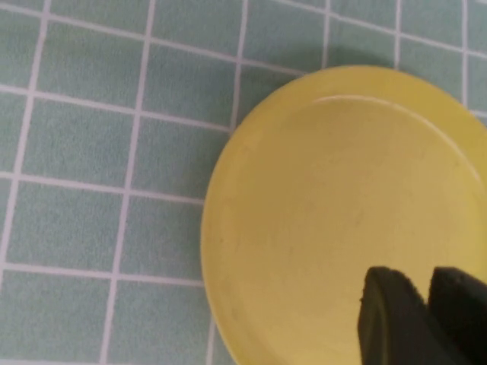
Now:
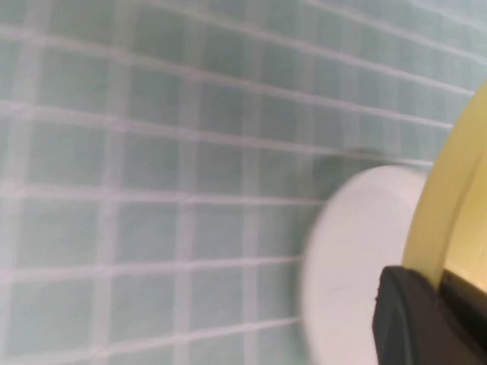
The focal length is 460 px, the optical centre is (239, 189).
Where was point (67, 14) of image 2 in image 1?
out of view
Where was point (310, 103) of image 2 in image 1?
out of view
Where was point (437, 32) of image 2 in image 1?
out of view
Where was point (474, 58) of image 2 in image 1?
out of view
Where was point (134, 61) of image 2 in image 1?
out of view
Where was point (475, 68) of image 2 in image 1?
out of view
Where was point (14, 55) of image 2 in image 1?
out of view
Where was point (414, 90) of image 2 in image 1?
out of view
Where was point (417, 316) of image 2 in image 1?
on the gripper
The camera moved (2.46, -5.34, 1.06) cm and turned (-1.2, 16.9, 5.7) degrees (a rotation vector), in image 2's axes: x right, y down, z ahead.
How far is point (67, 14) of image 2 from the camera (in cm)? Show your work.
Same point in image 1: out of view, so can't triangulate
Depth ≈ 23.9 cm
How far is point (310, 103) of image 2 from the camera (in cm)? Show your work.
Same point in image 1: out of view, so can't triangulate
Depth ≈ 32.0 cm
